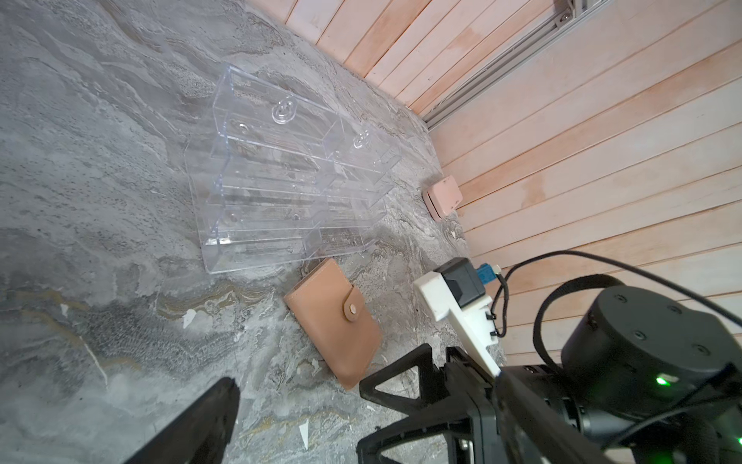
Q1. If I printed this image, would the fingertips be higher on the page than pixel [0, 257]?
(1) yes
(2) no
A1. 2

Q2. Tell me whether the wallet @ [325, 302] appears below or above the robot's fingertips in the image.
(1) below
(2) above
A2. 2

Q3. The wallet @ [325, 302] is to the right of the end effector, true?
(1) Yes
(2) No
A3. 2

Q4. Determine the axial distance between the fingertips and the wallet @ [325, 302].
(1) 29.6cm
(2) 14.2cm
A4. 2

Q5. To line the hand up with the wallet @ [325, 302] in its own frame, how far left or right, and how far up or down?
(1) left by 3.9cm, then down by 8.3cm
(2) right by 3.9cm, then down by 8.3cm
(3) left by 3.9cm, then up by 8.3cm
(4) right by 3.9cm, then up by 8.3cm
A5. 1

